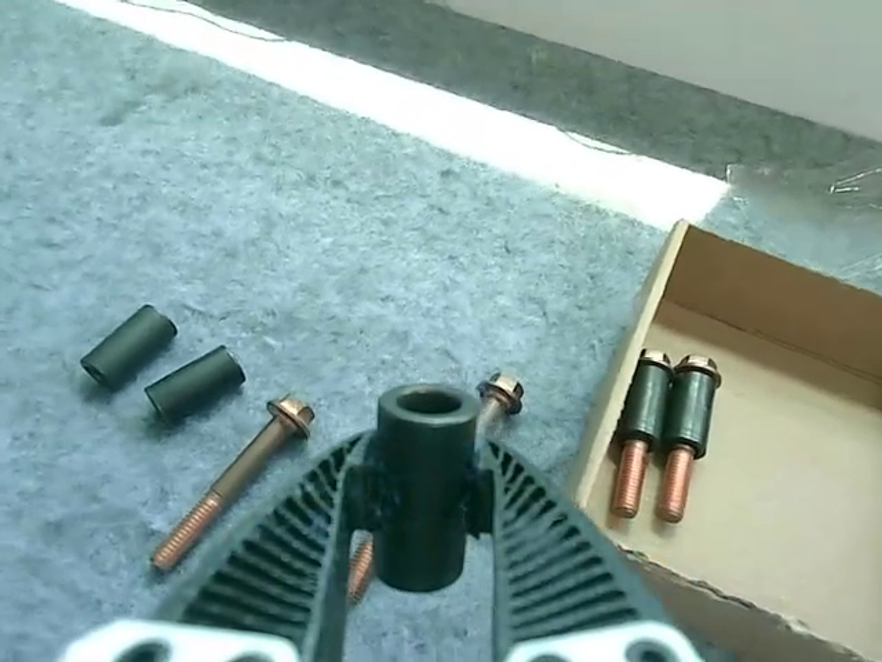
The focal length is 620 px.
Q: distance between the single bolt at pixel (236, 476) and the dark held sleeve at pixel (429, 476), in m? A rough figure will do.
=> Approximately 0.15 m
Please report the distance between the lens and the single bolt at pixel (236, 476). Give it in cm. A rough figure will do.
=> Approximately 23 cm
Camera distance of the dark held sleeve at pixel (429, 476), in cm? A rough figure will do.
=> Approximately 11 cm
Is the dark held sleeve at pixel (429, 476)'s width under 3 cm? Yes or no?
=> Yes
